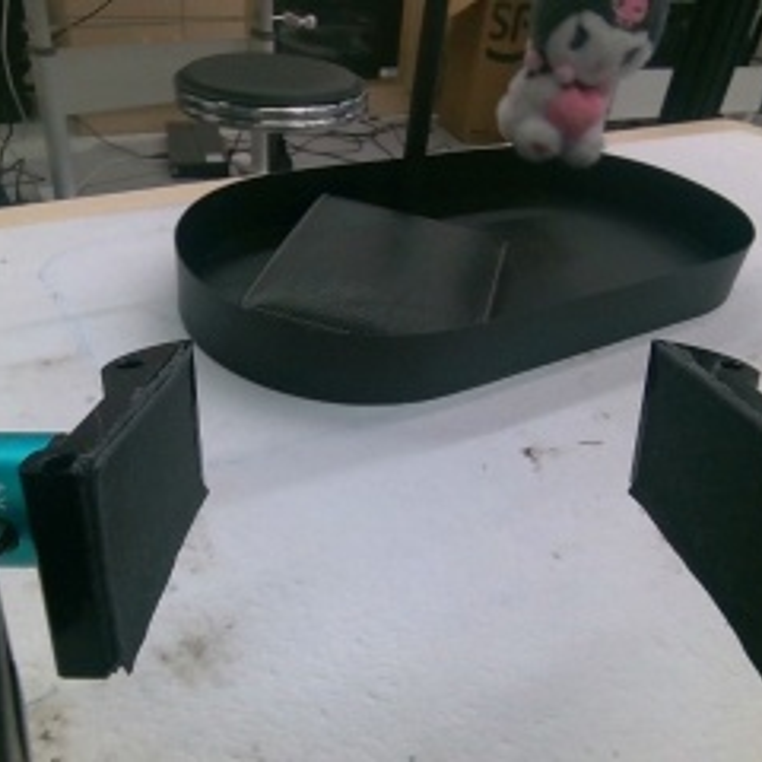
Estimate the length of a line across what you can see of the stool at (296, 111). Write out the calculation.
True size ≈ 29.3 cm
Opposite edges: (182, 111), (363, 111)
Size in the image = 363 - 182 = 181 px
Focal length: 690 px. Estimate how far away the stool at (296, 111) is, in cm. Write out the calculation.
Depth = focal length × true size / size in the image = 690 × 29.3 / 181 = 111.7 cm
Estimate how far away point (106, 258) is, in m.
0.325
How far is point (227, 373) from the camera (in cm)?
26.0
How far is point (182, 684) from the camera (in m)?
0.161
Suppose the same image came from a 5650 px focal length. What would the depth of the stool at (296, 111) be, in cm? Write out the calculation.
Depth = focal length × true size / size in the image = 5650 × 29.3 / 181 = 914.6 cm
